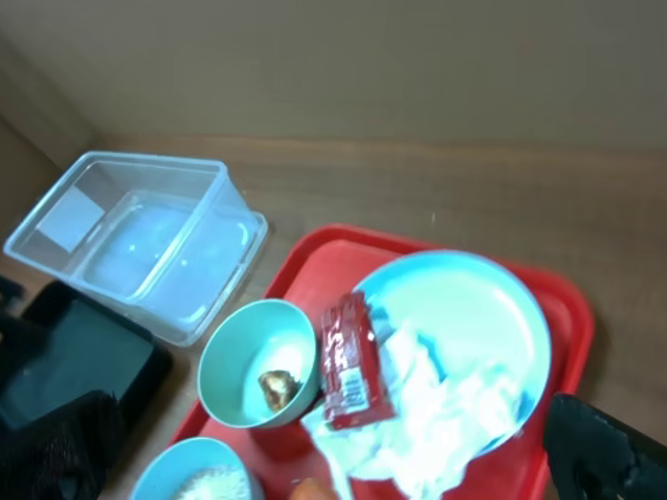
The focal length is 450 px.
Of the red wrapper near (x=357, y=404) and the red tray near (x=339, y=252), the fingertips are closer to the red wrapper.
Measured from the fingertips, the pale blue plate near (x=443, y=290) is thirty-four centimetres away.
